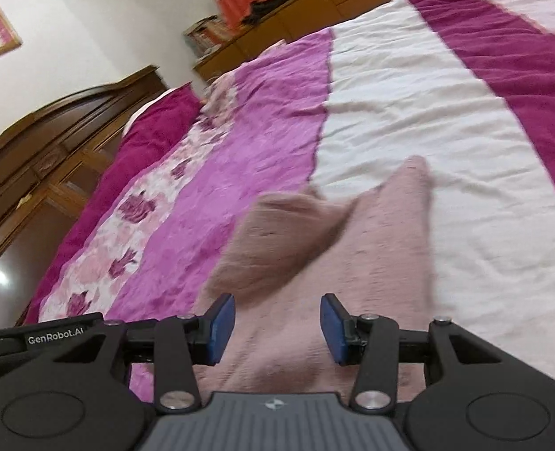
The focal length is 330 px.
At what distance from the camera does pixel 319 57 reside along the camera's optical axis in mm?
870

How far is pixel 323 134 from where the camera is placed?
22.11 inches

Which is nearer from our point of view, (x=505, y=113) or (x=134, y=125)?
(x=505, y=113)

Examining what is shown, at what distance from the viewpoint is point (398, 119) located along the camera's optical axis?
43.0 centimetres

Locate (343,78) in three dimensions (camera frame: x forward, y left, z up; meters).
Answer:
(0.704, -0.153, 0.340)

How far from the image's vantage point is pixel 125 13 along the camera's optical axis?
1.894 metres

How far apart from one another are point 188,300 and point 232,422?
0.397 m

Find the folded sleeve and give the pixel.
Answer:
(277, 243)

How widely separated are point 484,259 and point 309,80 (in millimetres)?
739

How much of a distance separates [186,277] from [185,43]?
8.599ft

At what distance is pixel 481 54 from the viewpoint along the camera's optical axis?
417 mm

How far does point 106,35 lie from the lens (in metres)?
1.696

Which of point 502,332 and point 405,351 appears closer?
point 405,351

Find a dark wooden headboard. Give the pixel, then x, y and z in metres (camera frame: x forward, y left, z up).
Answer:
(33, 154), at (1.126, 1.058, 0.306)

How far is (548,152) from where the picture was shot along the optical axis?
224mm

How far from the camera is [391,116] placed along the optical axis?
1.482 feet

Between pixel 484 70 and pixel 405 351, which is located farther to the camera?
pixel 484 70

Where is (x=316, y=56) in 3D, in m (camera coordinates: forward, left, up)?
(0.897, -0.118, 0.507)

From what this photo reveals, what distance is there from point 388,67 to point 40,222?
4.057 ft
